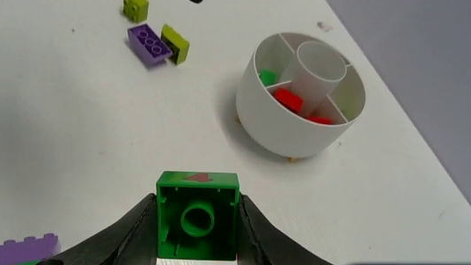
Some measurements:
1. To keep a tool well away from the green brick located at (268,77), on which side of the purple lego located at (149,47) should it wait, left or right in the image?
left
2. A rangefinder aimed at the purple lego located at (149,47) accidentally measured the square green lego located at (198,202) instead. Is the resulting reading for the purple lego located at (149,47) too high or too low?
too low
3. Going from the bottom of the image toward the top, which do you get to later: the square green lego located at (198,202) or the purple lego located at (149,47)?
the purple lego
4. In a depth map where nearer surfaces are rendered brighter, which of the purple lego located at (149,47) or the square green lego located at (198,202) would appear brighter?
the square green lego
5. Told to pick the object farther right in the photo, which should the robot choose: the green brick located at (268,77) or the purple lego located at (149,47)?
the green brick
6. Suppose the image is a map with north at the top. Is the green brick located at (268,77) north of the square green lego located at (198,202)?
yes
